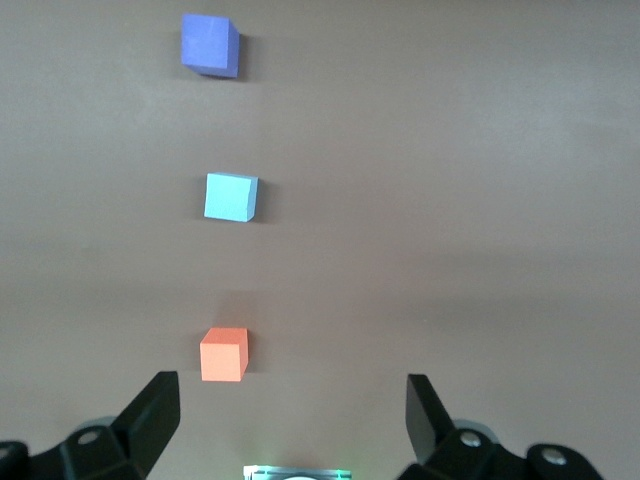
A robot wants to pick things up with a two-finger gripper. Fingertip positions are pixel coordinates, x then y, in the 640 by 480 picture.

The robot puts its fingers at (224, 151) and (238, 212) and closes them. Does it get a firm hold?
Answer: No

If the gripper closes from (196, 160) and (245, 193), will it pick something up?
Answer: No

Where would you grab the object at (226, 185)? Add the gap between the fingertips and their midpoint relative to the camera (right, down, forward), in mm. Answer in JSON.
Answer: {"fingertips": [[227, 224], [240, 166]], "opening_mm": 85, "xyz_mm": [-127, -65, 554]}

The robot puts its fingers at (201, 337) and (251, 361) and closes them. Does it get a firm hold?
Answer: Yes

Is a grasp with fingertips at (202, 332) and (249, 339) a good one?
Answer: Yes

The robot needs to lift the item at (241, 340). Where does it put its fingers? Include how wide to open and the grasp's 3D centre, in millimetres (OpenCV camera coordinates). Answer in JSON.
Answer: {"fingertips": [[198, 352], [254, 357]], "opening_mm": 89, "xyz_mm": [-154, 182, 619]}

